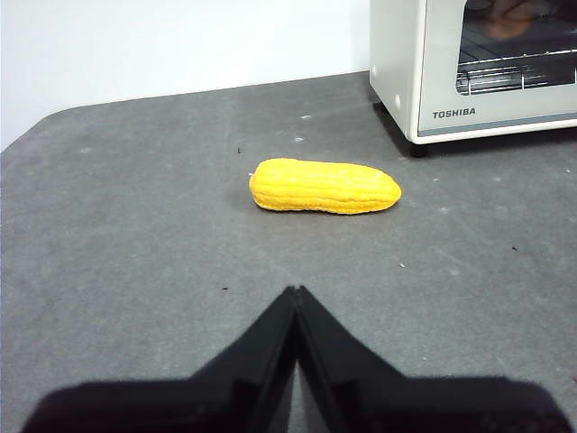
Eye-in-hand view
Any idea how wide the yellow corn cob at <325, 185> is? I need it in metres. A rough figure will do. About 0.04 metres.
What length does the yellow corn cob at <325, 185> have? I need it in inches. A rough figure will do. About 5 inches.
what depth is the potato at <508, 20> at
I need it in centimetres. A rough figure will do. About 35 centimetres.
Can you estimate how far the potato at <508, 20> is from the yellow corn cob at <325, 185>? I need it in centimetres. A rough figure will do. About 21 centimetres.
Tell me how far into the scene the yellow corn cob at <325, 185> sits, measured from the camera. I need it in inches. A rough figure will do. About 14 inches.
